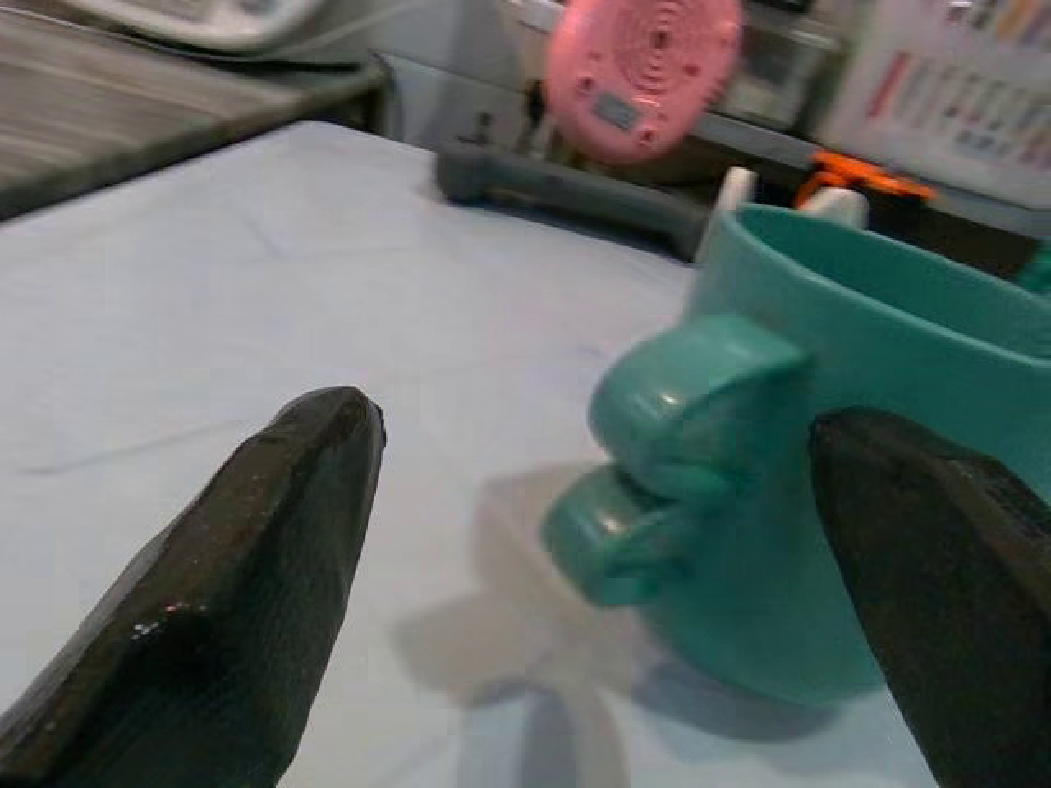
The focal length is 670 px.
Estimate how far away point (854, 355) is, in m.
0.102
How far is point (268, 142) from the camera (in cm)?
44.3
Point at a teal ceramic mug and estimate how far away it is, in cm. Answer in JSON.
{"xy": [815, 316], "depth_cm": 10.6}
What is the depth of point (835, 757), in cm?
13.7
